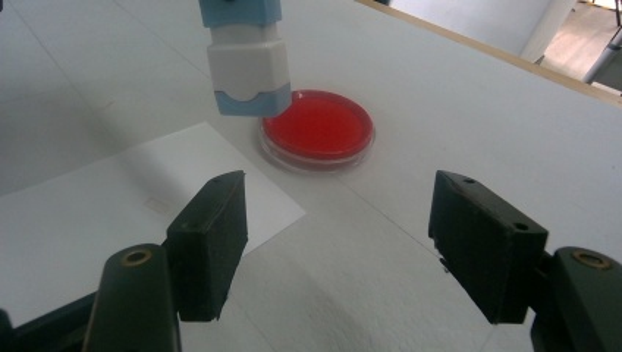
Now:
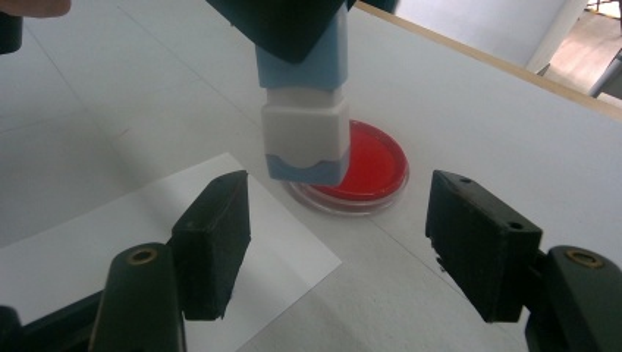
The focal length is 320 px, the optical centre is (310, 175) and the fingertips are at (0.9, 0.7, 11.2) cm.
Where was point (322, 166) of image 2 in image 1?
[261, 98]
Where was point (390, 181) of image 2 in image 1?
[356, 141]
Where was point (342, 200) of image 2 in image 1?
[309, 159]
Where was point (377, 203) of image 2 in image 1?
[343, 161]
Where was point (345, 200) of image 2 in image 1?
[312, 159]
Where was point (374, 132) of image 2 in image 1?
[344, 101]
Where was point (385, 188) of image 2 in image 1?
[350, 148]
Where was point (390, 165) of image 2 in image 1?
[357, 127]
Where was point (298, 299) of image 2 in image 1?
[264, 242]
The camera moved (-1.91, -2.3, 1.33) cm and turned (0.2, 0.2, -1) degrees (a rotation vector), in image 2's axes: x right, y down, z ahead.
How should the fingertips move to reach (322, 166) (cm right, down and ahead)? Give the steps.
Match in image 1: (261, 98)
Lens distortion: small
With the camera's turn undone = (261, 98) rotated by (-0.2, -0.2, 1) degrees = (261, 98)
Shift in y = 98 − 166 = -68 px
Pixels from centre = 98 − 175 = -77 px
Depth = (focal length × move down − pixels from centre × move ahead) / shift = (320 × (-2.3) − (-77) × 1.33) / (-68) = (-736 − (-102.41)) / (-68) = -633.59 / (-68) = 9.3 cm
Right of the camera = (x − centre x) × depth / focal length = (322 − 310) × 9.3 / 320 = 0.3 cm
Down from the camera = (y − centre y) × depth / focal length = (166 − 175) × 9.3 / 320 = -0.3 cm
From the fingertips = (right, down, depth) − fingertips = (0.3, -0.3, 9.3) − (0.9, 0.7, 11.2) = (-0.6, -1.0, -1.9) cm
Between the fingers? maybe
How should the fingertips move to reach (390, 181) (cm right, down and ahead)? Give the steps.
Match in image 1: (356, 141)
Lens distortion: small
With the camera's turn undone = (356, 141) rotated by (-0.2, -0.2, 1) degrees = (355, 143)
Shift in y = 143 − 181 = -38 px
Pixels from centre = 143 − 175 = -32 px
Depth = (focal length × move down − pixels from centre × move ahead) / shift = (320 × (-2.3) − (-32) × 1.33) / (-38) = (-736 − (-42.56)) / (-38) = -693.44 / (-38) = 18.2 cm
Right of the camera = (x − centre x) × depth / focal length = (390 − 310) × 18.2 / 320 = 4.5 cm
Down from the camera = (y − centre y) × depth / focal length = (181 − 175) × 18.2 / 320 = 0.3 cm
From the fingertips = (right, down, depth) − fingertips = (4.5, 0.3, 18.2) − (0.9, 0.7, 11.2) = (3.6, -0.4, 7.0) cm
Between the fingers? no
